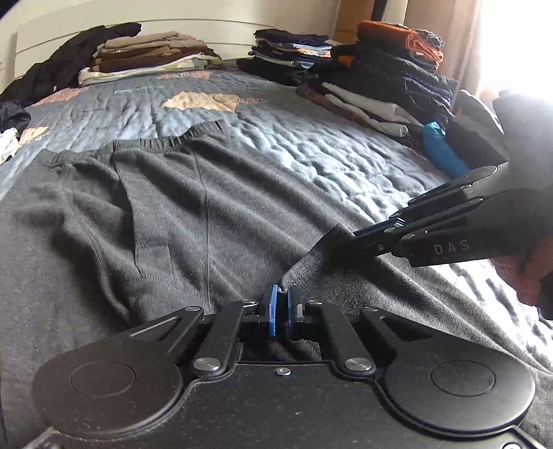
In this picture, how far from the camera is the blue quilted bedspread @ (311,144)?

41.4 cm

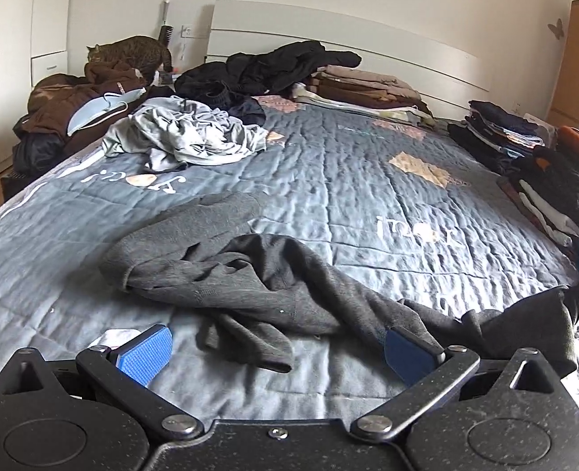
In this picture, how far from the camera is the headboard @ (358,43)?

160.8 cm

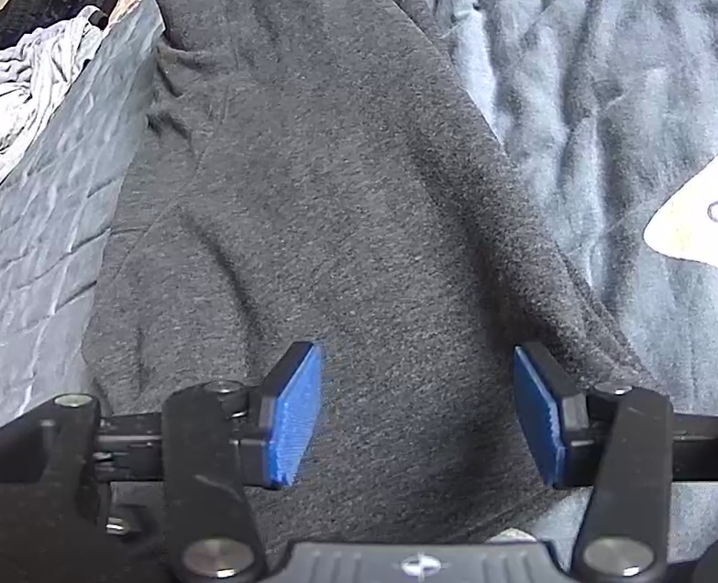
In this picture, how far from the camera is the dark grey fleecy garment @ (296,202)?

28.0 cm

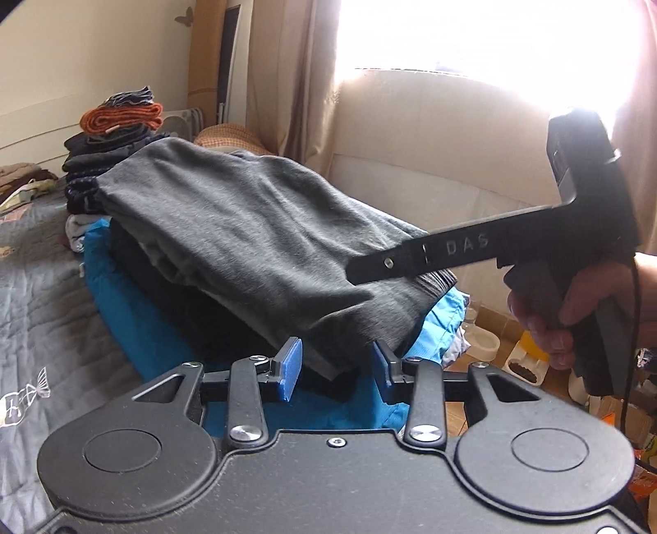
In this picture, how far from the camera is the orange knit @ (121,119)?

48.5 cm

